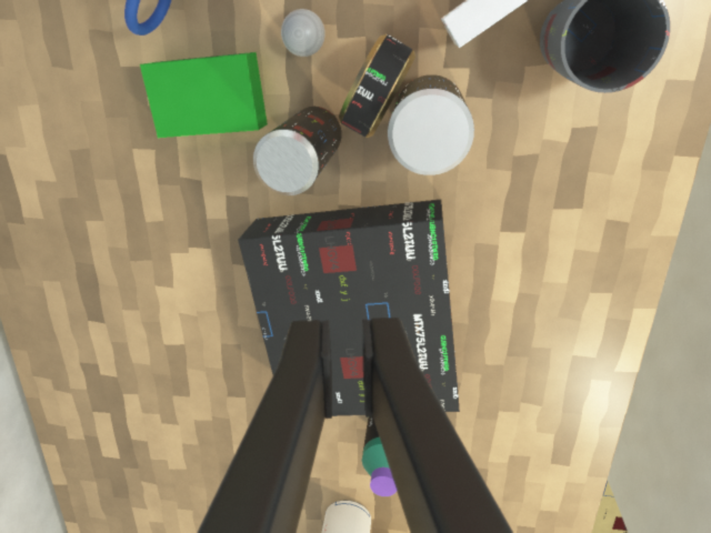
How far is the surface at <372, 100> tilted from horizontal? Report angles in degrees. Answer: 6
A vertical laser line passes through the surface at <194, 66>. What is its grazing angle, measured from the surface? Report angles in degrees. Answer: 89
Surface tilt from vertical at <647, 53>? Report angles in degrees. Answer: 1
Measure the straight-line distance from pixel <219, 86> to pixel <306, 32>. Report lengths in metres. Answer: 0.098
